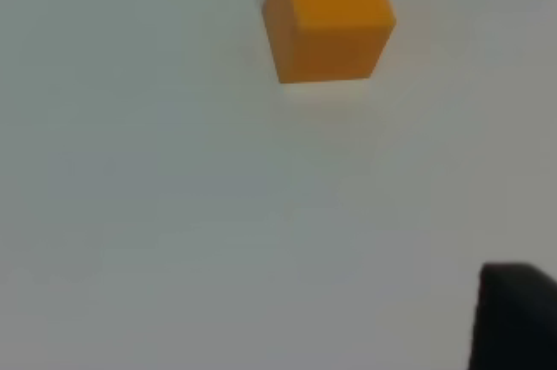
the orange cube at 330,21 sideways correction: right: 63 millimeters
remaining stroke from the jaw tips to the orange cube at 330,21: 277 millimeters
